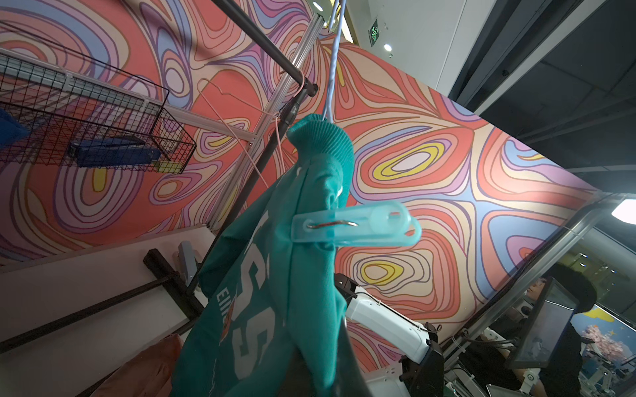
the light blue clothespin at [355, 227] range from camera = 8.1 centimeters.
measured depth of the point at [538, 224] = 65.4 centimeters.
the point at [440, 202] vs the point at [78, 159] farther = The point at [440, 202].
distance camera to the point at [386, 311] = 50.8 centimeters.
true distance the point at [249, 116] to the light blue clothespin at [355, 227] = 91.6 centimeters.
